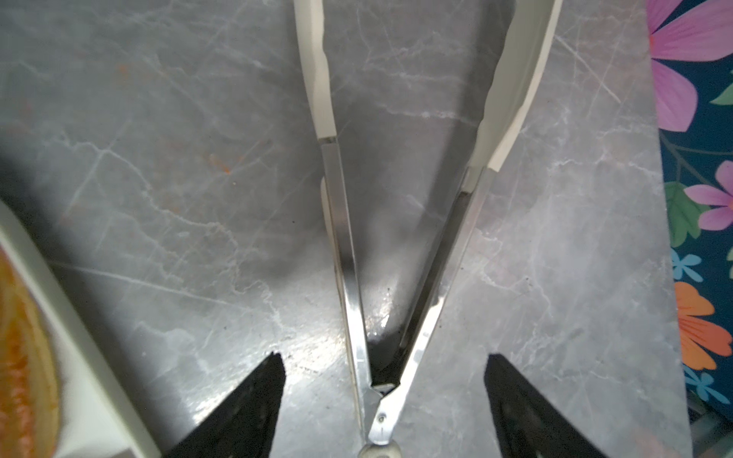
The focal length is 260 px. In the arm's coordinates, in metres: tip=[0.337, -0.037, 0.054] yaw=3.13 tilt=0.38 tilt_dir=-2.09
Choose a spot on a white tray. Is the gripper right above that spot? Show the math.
White tray: pixel (103, 430)
Spot straight below the gripper: (365, 311)
Error right in the picture ≈ -0.117 m
Error up in the picture ≈ -0.035 m
Picture right, in the arm's axes = (cos(yaw), sin(yaw)) = (cos(3.13), sin(3.13)) = (-1.000, 0.012)
Picture up, in the arm's axes = (-sin(yaw), cos(yaw)) = (-0.012, -1.000)
Move = error right × picture right + error up × picture up = -0.117 × (-1.000, 0.012) + (-0.035) × (-0.012, -1.000) = (0.117, 0.034) m
Target = tip + move = (0.337, -0.037) + (0.117, 0.034) = (0.454, -0.003) m
Length of the move = √(0.117² + 0.034²) = 0.122 m
Lined up (within 0.02 m)? 0.122 ≥ 0.02, so no
